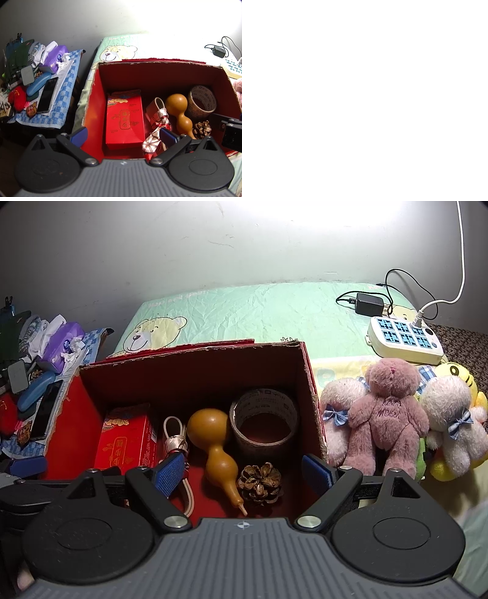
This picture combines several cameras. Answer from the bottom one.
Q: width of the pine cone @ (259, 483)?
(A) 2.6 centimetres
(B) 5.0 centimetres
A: B
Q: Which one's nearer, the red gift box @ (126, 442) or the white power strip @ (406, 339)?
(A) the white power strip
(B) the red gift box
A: B
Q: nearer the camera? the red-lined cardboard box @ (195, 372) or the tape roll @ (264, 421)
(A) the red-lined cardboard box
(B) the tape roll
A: A
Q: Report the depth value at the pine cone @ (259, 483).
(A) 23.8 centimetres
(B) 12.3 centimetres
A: A
